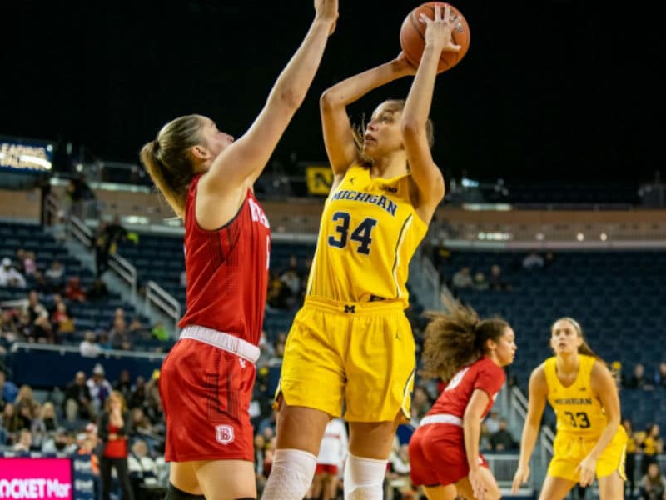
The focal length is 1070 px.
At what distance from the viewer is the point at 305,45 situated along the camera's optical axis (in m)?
4.10

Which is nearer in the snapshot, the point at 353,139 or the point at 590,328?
the point at 353,139

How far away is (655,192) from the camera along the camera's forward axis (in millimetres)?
30009

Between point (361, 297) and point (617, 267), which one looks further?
point (617, 267)

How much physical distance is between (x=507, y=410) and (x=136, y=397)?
298 inches

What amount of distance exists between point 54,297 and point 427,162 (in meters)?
16.2

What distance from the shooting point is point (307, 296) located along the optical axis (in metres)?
5.08

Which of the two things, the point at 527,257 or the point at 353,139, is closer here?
the point at 353,139

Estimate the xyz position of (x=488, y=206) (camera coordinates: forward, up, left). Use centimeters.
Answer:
(2966, 122, -432)

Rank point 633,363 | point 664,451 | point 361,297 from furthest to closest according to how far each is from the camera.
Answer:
point 633,363 → point 664,451 → point 361,297

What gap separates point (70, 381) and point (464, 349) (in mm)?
10737

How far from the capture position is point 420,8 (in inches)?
208

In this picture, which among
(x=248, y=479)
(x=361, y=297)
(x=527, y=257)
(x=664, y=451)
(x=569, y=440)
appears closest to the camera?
(x=248, y=479)

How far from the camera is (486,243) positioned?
29.1m

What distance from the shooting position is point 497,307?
83.5 ft

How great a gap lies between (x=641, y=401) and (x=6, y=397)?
12606mm

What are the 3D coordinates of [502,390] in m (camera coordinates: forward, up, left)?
(20.00, -2.64, -3.18)

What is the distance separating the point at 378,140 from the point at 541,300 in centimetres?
2154

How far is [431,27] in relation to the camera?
506 cm

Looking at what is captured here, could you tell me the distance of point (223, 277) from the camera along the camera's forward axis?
408 cm

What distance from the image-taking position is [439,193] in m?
5.17

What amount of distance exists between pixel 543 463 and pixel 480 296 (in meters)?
8.61

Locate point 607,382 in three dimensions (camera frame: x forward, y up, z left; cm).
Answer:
(785, -97, -203)
